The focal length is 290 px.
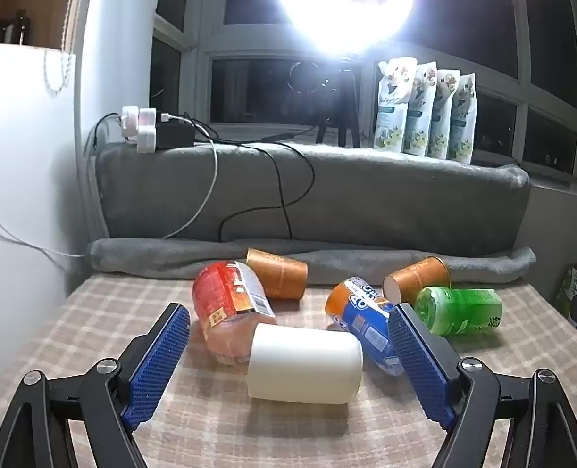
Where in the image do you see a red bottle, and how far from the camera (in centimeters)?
(231, 306), 27.3 centimeters

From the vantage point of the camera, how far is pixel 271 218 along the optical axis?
0.467 m

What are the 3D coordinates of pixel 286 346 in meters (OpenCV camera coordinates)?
(-0.002, 0.096, 0.235)

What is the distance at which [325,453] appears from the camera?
197mm

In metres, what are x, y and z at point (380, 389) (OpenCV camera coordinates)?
(0.097, 0.165, 0.265)

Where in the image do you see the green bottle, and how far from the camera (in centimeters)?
(460,310), 30.6 centimeters

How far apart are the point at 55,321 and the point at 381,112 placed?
2.448 ft

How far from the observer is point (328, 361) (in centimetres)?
22.9

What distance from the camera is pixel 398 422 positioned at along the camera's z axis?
22.1 centimetres

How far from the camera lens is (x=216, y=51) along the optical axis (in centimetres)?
100.8

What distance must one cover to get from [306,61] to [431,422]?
127.0 cm

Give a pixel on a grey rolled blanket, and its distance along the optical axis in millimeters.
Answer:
[389,261], 447 millimeters

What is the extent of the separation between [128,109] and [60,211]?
21.8 cm

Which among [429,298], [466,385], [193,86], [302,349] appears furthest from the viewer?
[193,86]

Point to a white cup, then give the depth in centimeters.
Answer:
(305, 363), 22.8 centimeters

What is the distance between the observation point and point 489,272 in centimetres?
42.9

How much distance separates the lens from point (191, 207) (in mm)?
462

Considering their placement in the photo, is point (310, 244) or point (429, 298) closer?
point (429, 298)

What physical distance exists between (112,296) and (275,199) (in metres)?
0.301

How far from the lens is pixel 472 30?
953 millimetres

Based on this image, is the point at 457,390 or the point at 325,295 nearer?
the point at 457,390
